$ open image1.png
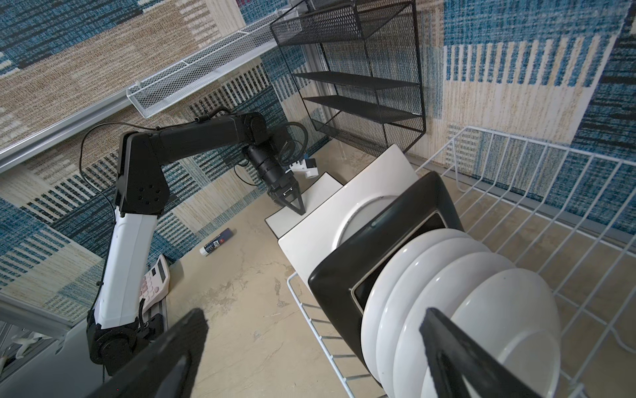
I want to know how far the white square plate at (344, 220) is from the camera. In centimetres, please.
28 cm
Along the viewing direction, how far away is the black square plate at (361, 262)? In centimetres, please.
24 cm
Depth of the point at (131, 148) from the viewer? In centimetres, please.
37 cm
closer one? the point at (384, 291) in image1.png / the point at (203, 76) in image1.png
The point at (384, 291) in image1.png
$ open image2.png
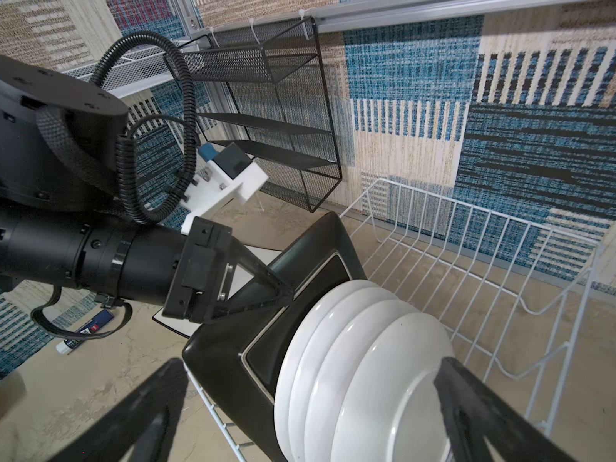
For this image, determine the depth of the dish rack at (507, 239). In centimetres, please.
47 cm
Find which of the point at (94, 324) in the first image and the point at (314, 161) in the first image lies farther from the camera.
The point at (314, 161) in the first image
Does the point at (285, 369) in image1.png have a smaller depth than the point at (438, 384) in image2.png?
No
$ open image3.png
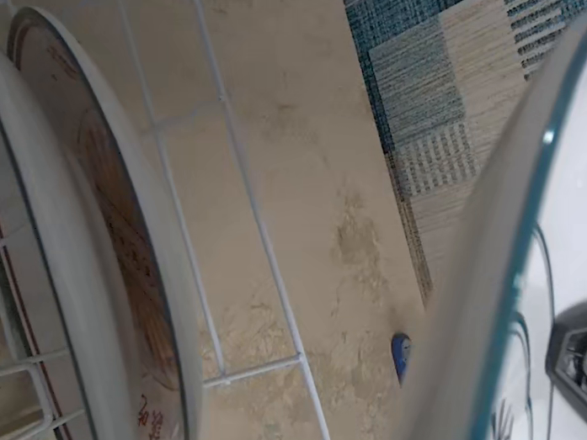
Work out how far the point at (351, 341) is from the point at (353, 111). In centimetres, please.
26 cm
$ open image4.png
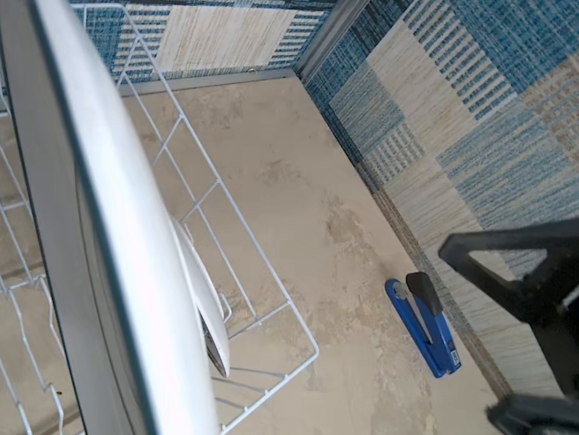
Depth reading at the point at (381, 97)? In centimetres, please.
79 cm
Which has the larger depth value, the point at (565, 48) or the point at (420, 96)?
The point at (420, 96)
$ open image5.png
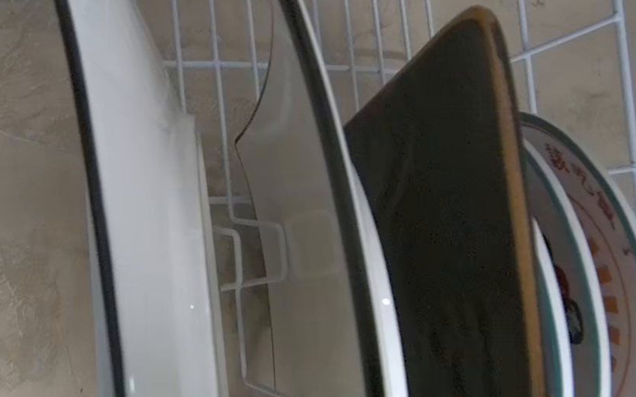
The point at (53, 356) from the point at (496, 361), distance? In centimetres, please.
22 cm
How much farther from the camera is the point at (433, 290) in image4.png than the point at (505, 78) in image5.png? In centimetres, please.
49 cm
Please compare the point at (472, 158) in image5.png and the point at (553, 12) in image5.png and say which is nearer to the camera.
The point at (472, 158) in image5.png
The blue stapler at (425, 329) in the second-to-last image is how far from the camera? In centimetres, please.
65 cm
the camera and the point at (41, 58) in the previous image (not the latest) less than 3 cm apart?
No
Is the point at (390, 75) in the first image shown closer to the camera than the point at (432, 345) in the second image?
No
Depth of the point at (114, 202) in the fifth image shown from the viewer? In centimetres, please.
8 cm
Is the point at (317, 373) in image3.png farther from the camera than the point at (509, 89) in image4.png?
No
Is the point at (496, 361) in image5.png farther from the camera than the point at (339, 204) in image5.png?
Yes
